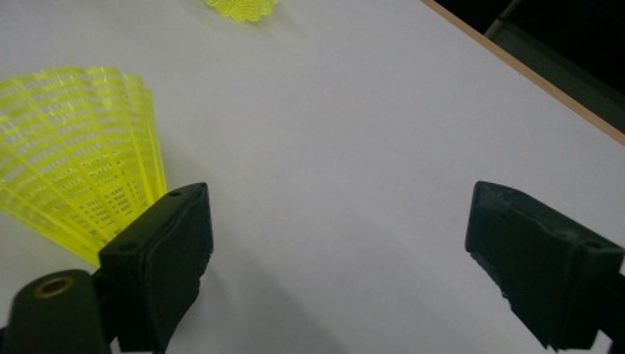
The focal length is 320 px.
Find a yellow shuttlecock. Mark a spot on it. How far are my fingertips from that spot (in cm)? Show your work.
Where the fingertips would meet: pixel (337, 195), depth ≈ 11.2 cm
Yellow shuttlecock: pixel (83, 174), depth ≈ 9.2 cm
Forward = object depth − fingertip depth = 9.2 − 11.2 = -2.0 cm
Right of the fingertips ≈ -7.5 cm
Down from the fingertips ≈ -0.7 cm
Distance = √(forward² + right² + down²) = √((-2.0)² + (-7.5)² + (-0.7)²) = 7.8 cm
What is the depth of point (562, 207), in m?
0.236
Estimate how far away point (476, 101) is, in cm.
28.6
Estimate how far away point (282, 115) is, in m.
0.197
